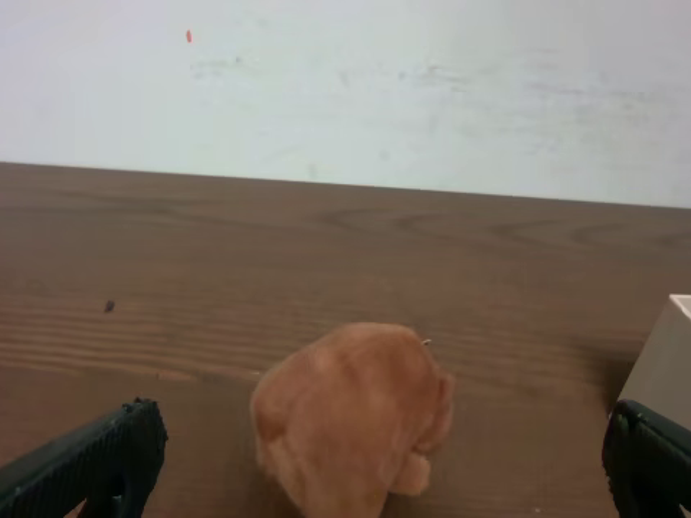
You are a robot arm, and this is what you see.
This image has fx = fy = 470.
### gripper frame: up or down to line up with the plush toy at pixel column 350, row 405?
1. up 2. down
2

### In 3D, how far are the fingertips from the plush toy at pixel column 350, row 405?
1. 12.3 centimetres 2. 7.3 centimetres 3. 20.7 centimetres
1

